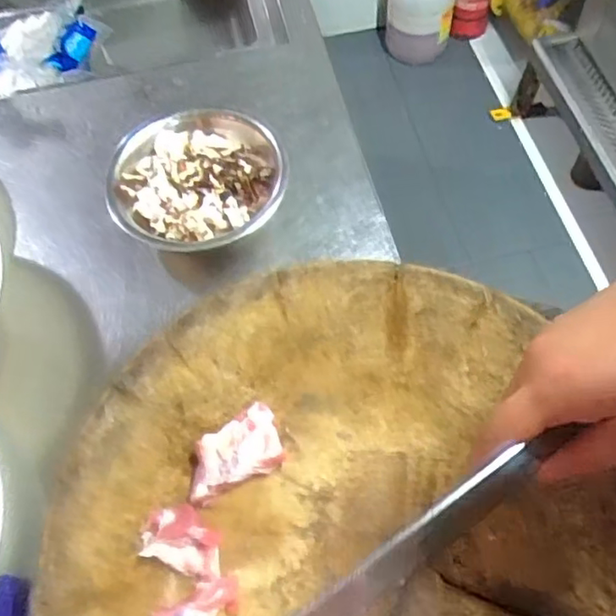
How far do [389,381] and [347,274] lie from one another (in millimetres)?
91

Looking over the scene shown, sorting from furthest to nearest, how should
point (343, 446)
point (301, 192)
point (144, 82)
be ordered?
point (144, 82)
point (301, 192)
point (343, 446)

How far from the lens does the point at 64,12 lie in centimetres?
98.1

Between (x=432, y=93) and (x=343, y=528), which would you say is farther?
(x=432, y=93)

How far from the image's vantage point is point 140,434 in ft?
1.43

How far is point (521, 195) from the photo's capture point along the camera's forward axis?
165.0 cm

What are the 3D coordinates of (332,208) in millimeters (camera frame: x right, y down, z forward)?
(25, -99, 614)

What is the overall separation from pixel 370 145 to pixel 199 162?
1265mm

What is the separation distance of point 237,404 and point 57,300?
0.27 m

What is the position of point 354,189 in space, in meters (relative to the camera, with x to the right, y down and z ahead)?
(0.046, -0.119, 0.618)

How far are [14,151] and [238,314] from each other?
38.0 cm

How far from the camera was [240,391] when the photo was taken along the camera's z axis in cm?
45.3

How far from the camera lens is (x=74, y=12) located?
97.0 cm

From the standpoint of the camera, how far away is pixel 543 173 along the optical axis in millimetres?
1624

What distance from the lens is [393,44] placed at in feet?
6.06

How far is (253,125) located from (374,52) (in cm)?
139.5

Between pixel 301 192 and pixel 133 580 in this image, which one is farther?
pixel 301 192

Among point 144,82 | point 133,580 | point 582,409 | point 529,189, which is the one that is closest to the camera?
point 582,409

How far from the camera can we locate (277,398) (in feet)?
1.48

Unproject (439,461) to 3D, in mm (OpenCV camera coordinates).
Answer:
(90, 105, 420)

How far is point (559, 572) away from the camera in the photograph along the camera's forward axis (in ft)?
1.25

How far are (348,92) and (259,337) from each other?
4.911ft

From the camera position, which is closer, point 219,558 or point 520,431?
point 520,431
